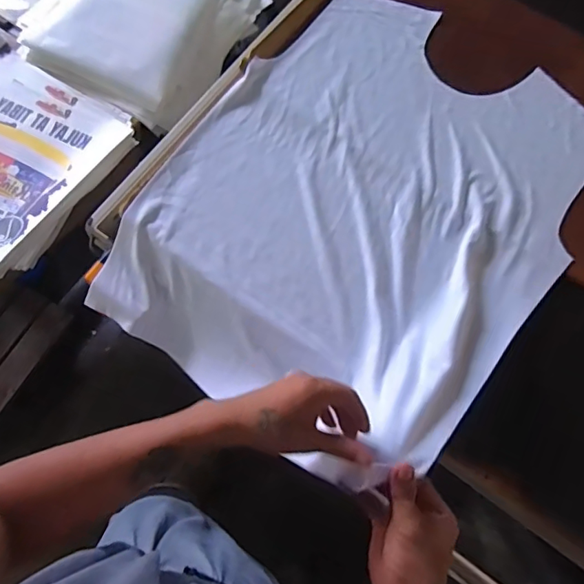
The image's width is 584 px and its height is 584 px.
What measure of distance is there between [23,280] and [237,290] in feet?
3.440

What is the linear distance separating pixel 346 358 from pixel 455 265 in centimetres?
20.6

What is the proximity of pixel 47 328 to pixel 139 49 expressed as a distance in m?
0.849

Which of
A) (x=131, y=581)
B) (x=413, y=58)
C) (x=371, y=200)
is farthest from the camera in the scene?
(x=413, y=58)

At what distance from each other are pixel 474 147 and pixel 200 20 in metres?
0.660

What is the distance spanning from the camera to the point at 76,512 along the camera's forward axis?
40.0cm

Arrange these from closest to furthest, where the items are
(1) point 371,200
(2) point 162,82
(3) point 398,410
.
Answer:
(3) point 398,410 → (1) point 371,200 → (2) point 162,82

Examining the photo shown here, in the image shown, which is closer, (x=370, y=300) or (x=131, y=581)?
(x=131, y=581)

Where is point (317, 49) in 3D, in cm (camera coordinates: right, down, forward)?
(3.4, -40.8, 82.6)

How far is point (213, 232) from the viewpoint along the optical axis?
0.689 metres

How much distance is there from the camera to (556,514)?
0.861 metres

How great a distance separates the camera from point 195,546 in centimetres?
59.3

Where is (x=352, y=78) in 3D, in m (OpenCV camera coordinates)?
(0.088, -0.348, 0.811)

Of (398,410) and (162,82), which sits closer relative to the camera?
(398,410)

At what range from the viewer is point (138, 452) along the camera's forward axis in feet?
1.397

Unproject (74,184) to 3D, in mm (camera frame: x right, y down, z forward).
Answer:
(-412, -202, 854)

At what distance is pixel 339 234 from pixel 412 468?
13.47 inches

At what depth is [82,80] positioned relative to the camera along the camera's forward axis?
95.6 centimetres

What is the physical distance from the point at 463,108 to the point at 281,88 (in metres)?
0.286

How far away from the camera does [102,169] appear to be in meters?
0.891

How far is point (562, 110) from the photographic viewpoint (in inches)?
33.27

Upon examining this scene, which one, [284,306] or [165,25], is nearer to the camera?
[284,306]

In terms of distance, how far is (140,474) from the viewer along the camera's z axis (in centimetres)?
42.9
